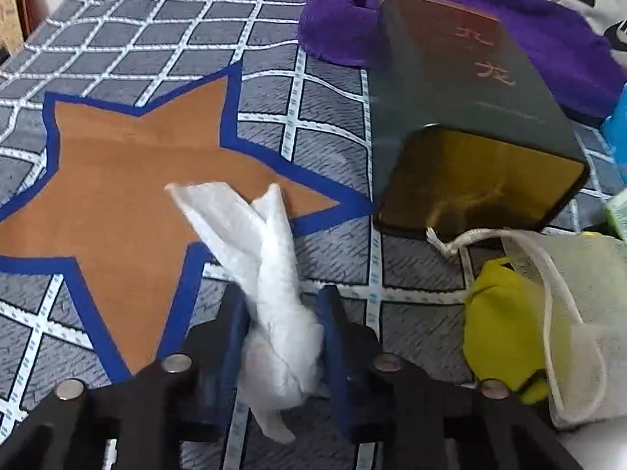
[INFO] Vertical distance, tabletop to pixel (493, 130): 6.1 centimetres
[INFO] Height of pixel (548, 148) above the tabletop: 6.1 centimetres
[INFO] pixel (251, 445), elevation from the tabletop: 0.0 centimetres
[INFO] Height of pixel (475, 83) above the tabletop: 6.1 centimetres
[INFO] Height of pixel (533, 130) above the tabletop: 6.2 centimetres
